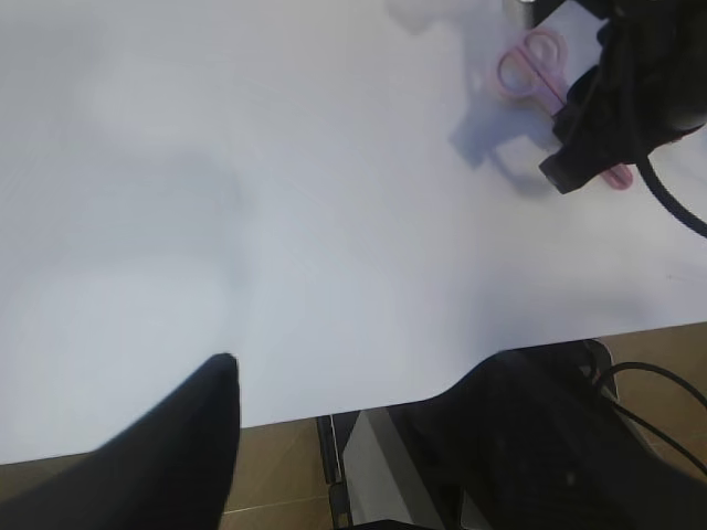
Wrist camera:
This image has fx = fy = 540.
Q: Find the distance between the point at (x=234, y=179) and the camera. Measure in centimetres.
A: 34.4 centimeters
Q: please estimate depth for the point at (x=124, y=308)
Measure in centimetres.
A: 33.8 centimeters
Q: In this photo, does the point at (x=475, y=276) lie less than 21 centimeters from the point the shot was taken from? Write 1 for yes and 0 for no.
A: 0
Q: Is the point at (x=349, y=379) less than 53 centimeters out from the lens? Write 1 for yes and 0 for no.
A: 1
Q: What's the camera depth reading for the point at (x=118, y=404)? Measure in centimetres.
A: 33.8 centimeters
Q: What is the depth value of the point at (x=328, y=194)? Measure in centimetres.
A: 35.0 centimeters
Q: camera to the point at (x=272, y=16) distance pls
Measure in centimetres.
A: 34.6 centimeters
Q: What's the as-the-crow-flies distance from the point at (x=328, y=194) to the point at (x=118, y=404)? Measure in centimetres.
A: 18.4 centimeters
